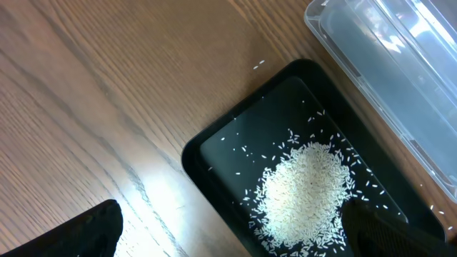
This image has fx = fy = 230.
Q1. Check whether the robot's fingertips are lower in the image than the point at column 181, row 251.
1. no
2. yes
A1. 1

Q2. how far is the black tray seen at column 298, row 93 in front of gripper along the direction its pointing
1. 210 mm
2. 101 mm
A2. 1

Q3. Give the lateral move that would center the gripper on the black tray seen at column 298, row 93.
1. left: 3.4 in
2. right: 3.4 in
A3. 2

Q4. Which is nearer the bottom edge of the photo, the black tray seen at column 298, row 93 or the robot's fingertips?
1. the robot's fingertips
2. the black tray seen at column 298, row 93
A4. 1

